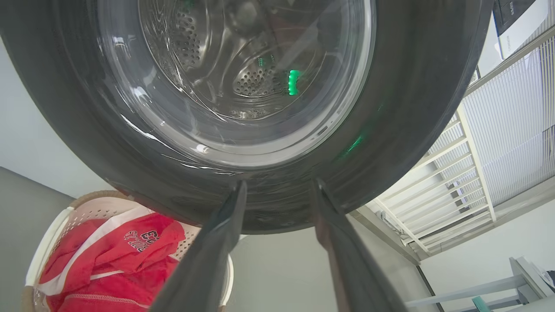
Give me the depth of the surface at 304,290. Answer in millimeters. 757 millimeters or so.
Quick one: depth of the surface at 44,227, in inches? Approximately 14.2 inches.
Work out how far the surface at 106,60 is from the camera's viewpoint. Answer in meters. I'd estimate 0.250 meters.
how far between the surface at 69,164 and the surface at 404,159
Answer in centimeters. Around 52.1 centimeters, point to point.
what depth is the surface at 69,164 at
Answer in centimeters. 35.7 centimeters or so.
